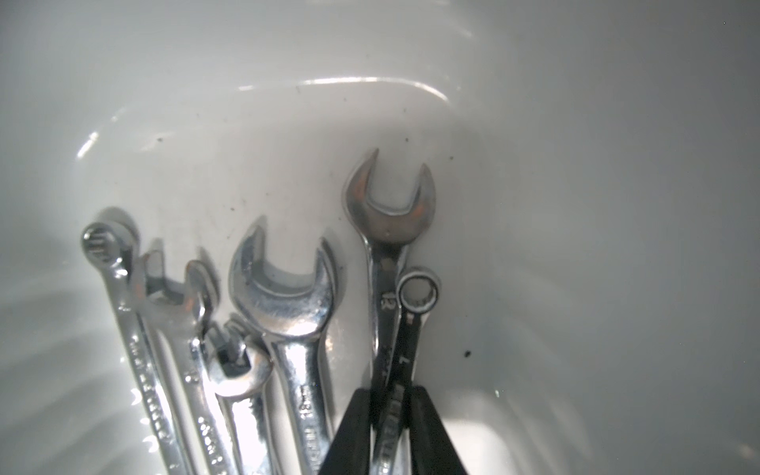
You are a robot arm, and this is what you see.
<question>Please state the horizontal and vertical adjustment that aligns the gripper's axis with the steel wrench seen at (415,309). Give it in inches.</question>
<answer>right: 0.4 in, up: 1.2 in</answer>
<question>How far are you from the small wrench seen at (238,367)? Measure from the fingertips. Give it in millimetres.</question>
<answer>about 53 mm</answer>
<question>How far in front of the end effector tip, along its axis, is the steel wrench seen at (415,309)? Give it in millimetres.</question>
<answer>about 7 mm</answer>
